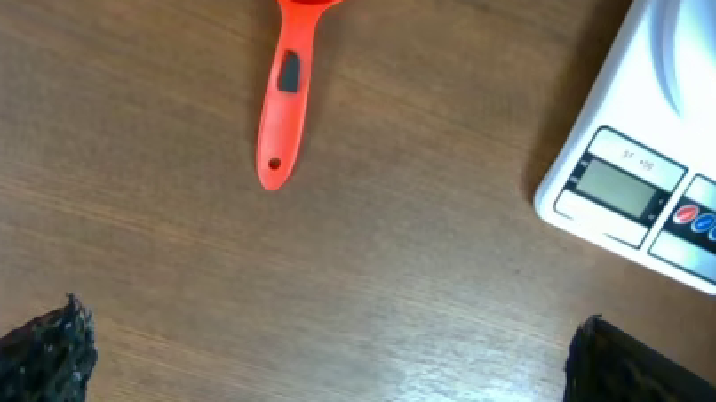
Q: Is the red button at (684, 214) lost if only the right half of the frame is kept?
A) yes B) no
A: B) no
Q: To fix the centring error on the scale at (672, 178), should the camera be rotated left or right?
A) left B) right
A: B) right
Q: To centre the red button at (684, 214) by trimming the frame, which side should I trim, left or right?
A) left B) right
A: A) left
